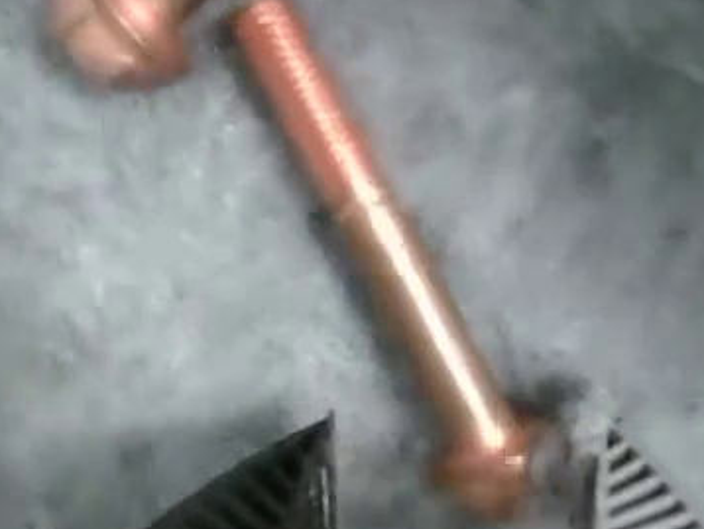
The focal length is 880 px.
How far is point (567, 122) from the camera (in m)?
0.115
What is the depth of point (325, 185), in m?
0.119
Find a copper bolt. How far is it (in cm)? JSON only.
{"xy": [482, 465], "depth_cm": 12.4}
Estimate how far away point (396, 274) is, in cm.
12.0
